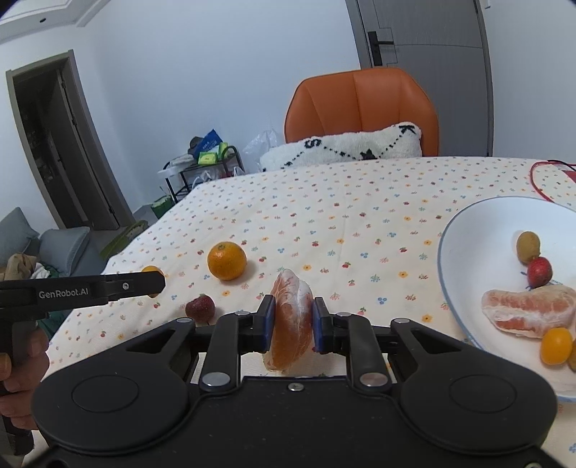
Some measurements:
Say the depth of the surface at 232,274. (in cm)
25.2 cm

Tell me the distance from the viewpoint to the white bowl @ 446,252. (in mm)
172 mm

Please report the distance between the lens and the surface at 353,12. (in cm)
119.0 cm

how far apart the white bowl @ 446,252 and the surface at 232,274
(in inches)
7.5 in

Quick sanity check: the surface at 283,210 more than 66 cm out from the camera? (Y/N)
N

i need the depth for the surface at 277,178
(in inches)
18.2 in

